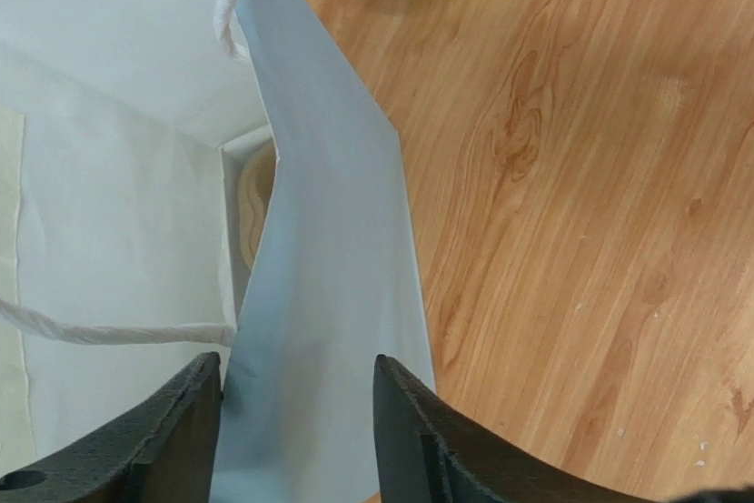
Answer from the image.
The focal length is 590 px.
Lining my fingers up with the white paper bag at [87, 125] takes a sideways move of 128 mm to the left.
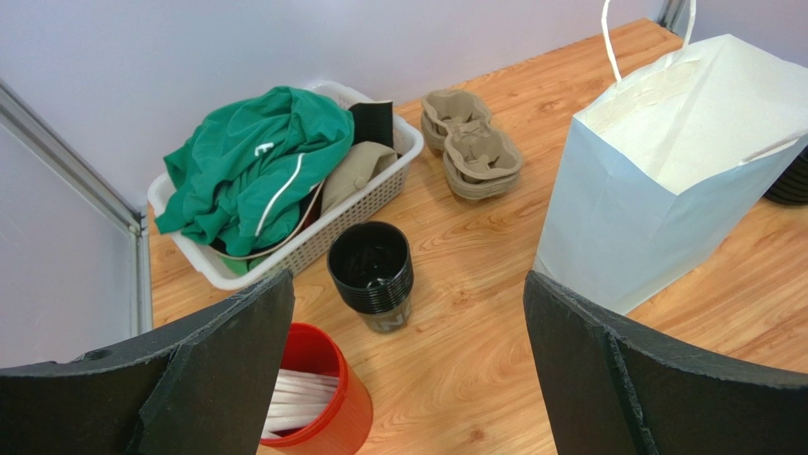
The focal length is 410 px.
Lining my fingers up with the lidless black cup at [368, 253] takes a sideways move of 50 mm to the left.
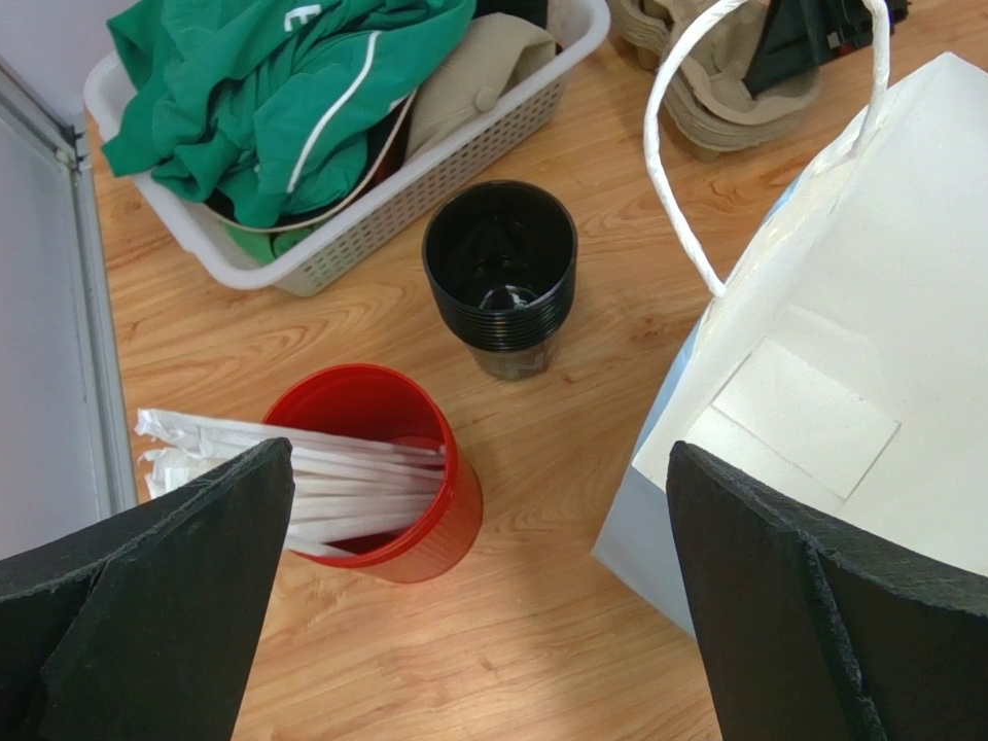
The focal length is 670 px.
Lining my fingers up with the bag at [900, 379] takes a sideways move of 269 mm to the right.
